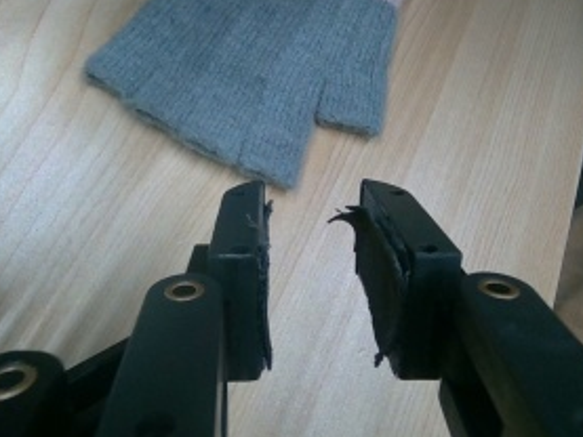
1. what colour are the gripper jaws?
Black
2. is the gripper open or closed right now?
Open
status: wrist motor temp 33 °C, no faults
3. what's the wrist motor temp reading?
The wrist motor is at 33 °C.
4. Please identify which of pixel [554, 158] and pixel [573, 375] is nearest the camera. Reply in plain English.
pixel [573, 375]
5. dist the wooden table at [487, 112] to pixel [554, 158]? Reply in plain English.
About 1.6 inches, straight-line.
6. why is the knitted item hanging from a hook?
It isn't, it's lying flat on the wooden surface
